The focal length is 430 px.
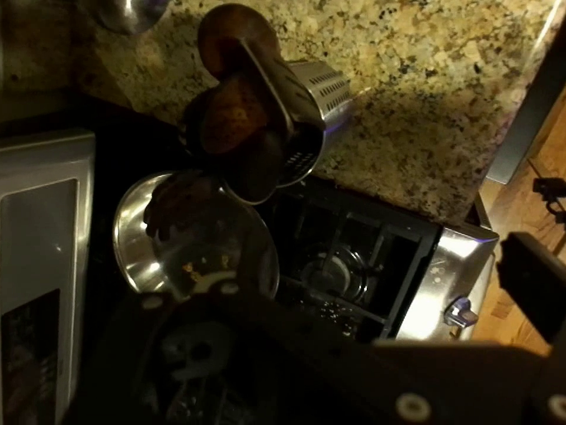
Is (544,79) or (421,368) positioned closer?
(421,368)

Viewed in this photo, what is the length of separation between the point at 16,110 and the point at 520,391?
74.6 centimetres

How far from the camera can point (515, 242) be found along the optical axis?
148mm

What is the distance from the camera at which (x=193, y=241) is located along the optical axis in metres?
0.725

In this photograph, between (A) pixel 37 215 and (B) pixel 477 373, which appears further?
(A) pixel 37 215

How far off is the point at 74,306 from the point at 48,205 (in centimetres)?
20.7

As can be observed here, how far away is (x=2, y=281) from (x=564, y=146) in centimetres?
167.0

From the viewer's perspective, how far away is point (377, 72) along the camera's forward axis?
564mm

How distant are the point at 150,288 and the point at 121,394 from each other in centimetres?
69.9

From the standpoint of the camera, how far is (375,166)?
60.8 centimetres

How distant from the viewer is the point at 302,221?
0.664 meters

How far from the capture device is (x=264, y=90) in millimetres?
323

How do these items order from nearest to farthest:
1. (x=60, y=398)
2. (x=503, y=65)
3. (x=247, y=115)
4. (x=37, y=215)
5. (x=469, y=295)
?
(x=247, y=115), (x=503, y=65), (x=37, y=215), (x=469, y=295), (x=60, y=398)

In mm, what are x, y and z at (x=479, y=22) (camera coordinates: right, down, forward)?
(233, -226, 503)

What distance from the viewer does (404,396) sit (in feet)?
0.228

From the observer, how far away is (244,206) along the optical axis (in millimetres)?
664

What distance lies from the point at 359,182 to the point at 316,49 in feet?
0.632

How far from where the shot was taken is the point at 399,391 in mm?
71

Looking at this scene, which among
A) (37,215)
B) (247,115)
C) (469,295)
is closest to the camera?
(247,115)

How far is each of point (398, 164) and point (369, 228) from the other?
10.2 cm

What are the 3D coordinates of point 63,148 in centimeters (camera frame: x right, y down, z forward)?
(-27.5, -8.1, 56.3)

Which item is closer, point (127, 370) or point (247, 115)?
point (127, 370)

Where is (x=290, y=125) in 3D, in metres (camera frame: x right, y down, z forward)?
(0.006, -0.063, 0.314)
